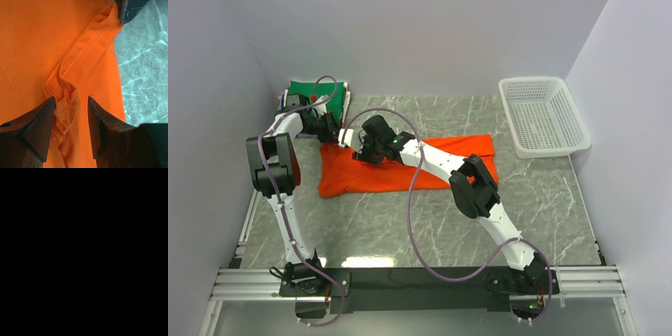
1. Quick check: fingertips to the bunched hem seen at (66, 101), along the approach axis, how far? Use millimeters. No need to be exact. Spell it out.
nine millimetres
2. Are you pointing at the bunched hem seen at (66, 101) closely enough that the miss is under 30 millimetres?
yes
